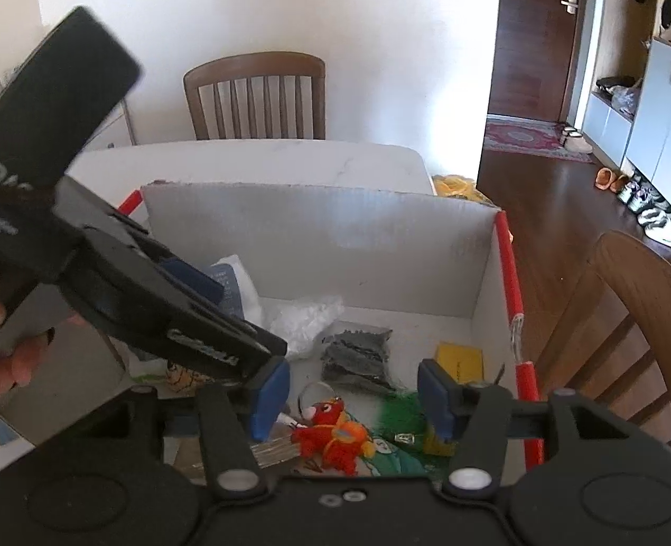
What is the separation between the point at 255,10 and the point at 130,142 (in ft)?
2.205

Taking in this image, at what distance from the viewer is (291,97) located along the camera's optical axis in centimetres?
113.2

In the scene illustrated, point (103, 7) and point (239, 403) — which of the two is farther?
point (103, 7)

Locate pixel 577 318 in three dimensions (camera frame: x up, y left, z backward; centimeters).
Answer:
(-6.0, -31.5, -44.3)

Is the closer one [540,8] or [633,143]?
[633,143]

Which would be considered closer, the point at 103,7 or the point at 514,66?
the point at 103,7

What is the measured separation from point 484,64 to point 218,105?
853mm

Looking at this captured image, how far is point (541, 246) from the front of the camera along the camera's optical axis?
157.1 cm

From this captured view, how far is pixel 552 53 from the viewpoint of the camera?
220.3 centimetres

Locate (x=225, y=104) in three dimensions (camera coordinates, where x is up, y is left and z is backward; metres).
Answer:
(0.539, 0.357, -1.153)

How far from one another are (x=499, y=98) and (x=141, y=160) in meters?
2.677

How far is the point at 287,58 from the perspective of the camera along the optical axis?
3.363 ft

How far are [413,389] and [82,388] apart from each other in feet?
0.779

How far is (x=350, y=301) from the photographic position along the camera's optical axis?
12.64 inches

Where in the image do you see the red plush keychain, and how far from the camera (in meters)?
(332, 435), 0.185 meters

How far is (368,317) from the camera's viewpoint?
1.035ft

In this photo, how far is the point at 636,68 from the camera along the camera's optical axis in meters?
1.902

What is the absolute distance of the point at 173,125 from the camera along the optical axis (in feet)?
4.199
